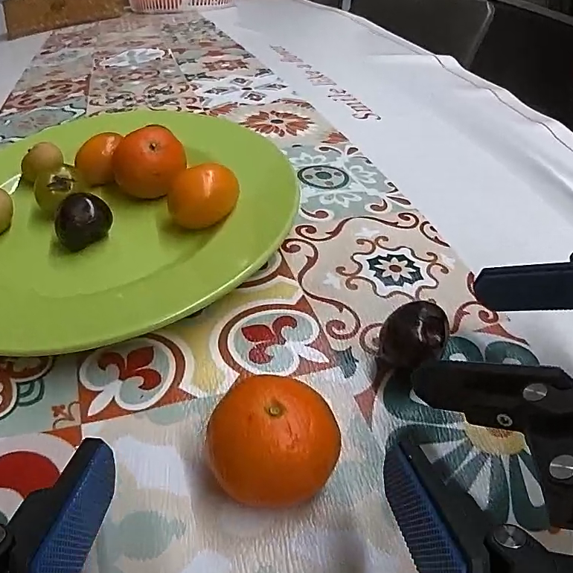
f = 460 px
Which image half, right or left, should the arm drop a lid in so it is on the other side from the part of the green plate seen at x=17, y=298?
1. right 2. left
1
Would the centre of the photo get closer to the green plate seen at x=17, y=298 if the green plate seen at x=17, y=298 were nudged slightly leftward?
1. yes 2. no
2
